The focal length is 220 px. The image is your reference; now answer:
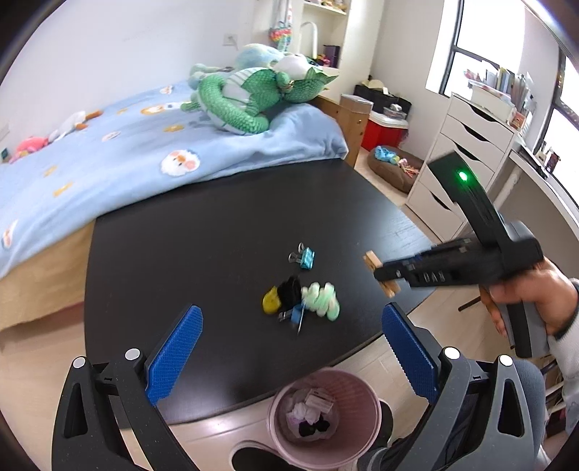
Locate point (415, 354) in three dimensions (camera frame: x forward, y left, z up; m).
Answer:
(0.072, -0.049, -0.044)

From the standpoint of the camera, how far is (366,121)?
48.0 cm

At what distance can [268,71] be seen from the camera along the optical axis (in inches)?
17.13

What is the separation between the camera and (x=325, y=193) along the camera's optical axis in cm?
42.2

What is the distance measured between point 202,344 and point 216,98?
1.574 feet

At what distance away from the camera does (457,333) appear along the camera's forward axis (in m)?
0.64

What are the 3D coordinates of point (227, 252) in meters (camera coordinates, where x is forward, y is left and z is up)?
(0.303, 0.091, -0.010)

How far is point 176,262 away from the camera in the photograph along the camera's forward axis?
0.28 meters

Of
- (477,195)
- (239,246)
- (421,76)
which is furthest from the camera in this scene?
(421,76)

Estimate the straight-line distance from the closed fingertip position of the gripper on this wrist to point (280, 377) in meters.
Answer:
0.13

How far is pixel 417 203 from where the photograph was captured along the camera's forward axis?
104.1 centimetres

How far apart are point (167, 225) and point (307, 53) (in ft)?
4.92

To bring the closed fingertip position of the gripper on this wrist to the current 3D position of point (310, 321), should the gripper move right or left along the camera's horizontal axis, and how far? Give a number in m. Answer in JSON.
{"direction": "right", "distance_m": 0.022}

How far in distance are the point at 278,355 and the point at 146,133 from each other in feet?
2.37

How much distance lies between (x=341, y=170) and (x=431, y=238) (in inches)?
30.42

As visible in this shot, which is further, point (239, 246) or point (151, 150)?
point (151, 150)

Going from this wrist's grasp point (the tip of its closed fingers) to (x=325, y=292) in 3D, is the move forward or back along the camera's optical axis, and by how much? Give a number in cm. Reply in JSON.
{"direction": "forward", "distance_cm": 11.5}

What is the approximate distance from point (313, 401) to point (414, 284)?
1.473 ft

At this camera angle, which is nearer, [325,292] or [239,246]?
[325,292]

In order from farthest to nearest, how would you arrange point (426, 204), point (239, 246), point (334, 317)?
point (426, 204)
point (239, 246)
point (334, 317)

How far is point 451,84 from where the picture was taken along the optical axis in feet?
3.46

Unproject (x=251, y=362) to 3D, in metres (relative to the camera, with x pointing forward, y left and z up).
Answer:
(0.211, 0.043, -0.124)

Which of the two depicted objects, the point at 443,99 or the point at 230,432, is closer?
the point at 230,432

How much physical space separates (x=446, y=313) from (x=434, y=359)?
86.7 centimetres

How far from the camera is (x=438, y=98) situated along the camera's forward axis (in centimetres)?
107.8

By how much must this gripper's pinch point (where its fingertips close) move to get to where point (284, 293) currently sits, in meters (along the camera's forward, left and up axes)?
(0.114, 0.008, -0.018)

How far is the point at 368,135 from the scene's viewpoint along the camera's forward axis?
1.43 metres
